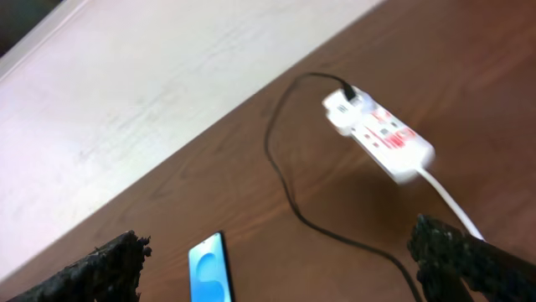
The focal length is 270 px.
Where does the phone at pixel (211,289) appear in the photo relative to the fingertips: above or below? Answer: below
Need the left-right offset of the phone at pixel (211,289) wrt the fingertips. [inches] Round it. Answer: left: 3 inches
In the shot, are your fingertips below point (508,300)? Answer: no
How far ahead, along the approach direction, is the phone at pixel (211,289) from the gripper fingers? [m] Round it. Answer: 0.21 metres
